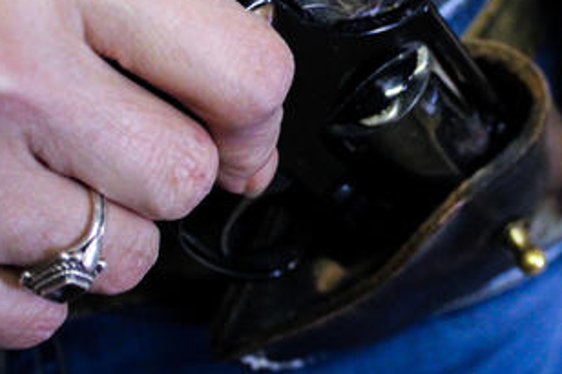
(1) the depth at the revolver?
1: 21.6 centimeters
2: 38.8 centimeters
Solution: 2: 38.8 centimeters
